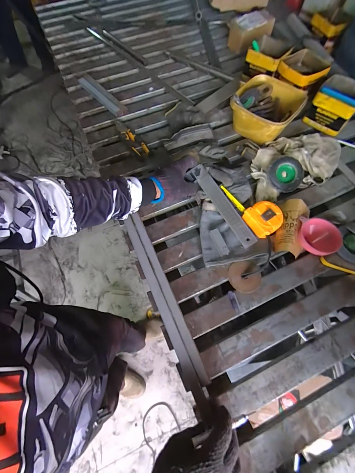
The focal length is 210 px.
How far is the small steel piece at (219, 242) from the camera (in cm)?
49.9
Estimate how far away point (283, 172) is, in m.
0.55
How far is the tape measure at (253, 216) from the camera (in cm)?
52.3
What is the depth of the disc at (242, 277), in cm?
48.0
